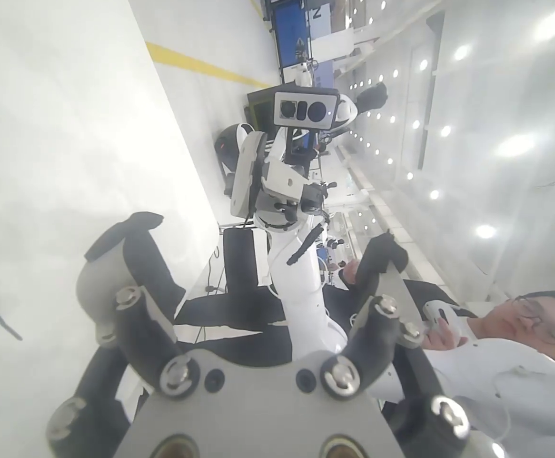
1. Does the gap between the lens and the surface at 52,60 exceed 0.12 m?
Yes
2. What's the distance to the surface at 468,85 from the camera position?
4.493 m
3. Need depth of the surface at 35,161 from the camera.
0.218 m
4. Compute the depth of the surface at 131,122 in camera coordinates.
0.349 m
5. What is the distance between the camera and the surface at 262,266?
1.698 m
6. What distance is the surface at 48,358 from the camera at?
0.211 m
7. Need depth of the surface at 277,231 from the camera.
0.282 m
